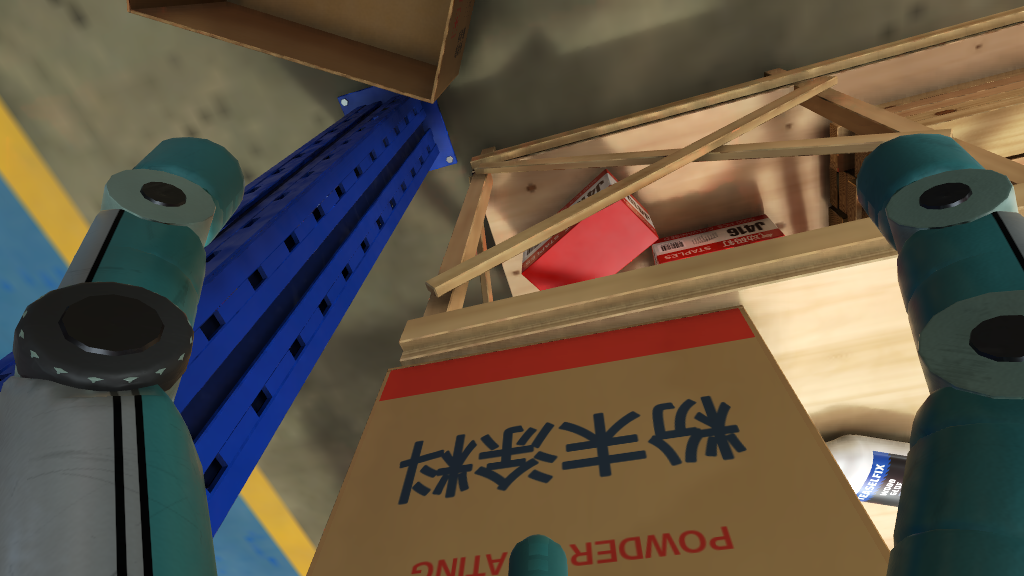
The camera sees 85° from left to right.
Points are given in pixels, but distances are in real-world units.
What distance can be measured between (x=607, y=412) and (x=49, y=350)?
37.5cm

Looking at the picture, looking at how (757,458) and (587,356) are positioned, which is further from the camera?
(587,356)

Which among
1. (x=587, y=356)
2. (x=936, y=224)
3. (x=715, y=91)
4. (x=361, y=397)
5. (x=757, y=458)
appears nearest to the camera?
(x=936, y=224)

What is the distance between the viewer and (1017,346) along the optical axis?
0.201 feet

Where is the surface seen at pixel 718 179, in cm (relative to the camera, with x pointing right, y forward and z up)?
(38.4, 103.1, 20.2)

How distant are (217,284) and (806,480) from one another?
1.403 ft

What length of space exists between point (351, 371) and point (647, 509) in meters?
1.275

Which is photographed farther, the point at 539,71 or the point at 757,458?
the point at 539,71

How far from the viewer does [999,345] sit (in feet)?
0.205

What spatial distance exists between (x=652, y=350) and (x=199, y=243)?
404 millimetres

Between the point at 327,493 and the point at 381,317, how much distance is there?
2.315 feet

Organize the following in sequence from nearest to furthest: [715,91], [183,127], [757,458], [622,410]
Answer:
[757,458]
[622,410]
[715,91]
[183,127]

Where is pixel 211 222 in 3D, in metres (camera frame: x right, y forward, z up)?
(-0.053, 0.098, 0.012)

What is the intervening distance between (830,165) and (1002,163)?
458mm

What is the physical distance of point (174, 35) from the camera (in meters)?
1.097

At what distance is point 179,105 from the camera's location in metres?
1.165

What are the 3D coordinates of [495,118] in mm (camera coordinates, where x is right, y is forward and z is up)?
(-34, 1145, 350)

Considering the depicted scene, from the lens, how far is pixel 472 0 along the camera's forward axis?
99.9cm

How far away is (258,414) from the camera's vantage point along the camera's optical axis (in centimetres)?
44.9

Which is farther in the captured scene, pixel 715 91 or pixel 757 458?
pixel 715 91

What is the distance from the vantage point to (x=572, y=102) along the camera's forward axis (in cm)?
112.1

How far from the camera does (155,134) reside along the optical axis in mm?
1198

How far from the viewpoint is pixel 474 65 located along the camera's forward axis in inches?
43.16
